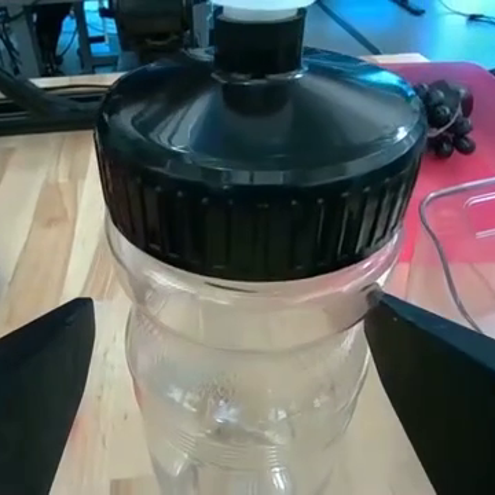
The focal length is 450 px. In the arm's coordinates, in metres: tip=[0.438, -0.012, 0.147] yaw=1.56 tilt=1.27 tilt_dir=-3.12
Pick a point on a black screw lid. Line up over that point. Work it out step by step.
Black screw lid: pixel (259, 138)
Spot straight below the gripper: (241, 319)
Offset right in the image ≈ 0.004 m
Offset up in the image ≈ -0.002 m
Image right, in the arm's axes = (cos(yaw), sin(yaw)) = (cos(1.56), sin(1.56)) = (0.011, 1.000)
Image up, in the arm's axes = (-sin(yaw), cos(yaw)) = (-1.000, 0.011)
Move = offset right × image right + offset up × image up = 0.004 × (0.011, 1.000) + (-0.002) × (-1.000, 0.011) = (0.002, 0.004) m
Goal = tip + move = (0.438, -0.012) + (0.002, 0.004) = (0.440, -0.008) m
Length of the move = √(0.002² + 0.004²) = 0.004 m
Already lined up (within 0.02 m)? 0.004 < 0.02, so yes
